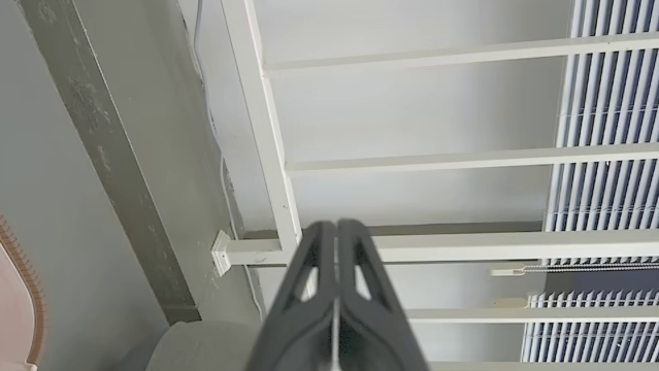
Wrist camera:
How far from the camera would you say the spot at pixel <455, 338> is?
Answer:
Approximately 125.0 centimetres.
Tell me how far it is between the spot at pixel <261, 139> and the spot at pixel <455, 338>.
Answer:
Approximately 74.3 centimetres.
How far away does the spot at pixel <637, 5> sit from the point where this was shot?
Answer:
Approximately 73.5 centimetres.
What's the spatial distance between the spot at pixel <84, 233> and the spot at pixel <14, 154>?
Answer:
Approximately 16.4 centimetres.
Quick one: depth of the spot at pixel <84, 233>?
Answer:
Approximately 72.4 centimetres.
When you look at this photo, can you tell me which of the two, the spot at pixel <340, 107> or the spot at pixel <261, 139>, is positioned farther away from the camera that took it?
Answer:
The spot at pixel <340, 107>.
